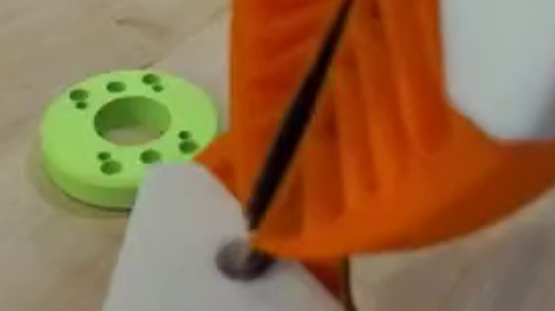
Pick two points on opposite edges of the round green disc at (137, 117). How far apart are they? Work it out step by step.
Real size ≈ 8.9 cm
Edges: (56, 182), (184, 80)
Size in the image = sqrt((184 - 56)^2 + (182 - 80)^2) = 164 px
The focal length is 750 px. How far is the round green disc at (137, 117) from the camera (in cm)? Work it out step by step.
Distance from the camera = focal length * real size / size in the image = 750 * 8.9 / 164 = 40.7 cm
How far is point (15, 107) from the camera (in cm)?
40.7
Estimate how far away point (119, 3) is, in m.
0.501
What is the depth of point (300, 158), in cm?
13.7
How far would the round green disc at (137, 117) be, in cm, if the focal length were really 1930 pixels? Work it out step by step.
Distance from the camera = focal length * real size / size in the image = 1930 * 8.9 / 164 = 104.7 cm
